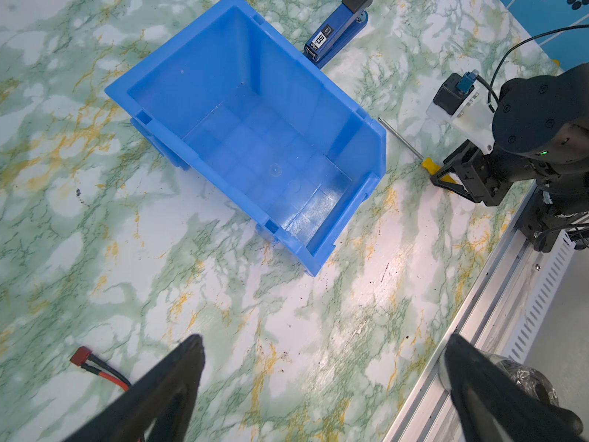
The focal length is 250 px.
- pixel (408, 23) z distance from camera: 0.409 metres
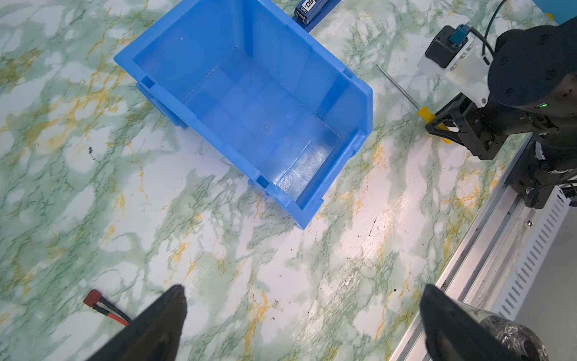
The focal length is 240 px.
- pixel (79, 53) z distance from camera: 0.316 metres
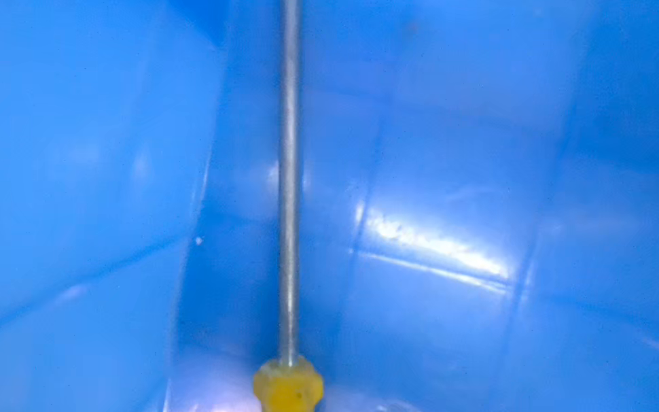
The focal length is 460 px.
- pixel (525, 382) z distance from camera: 0.129 metres
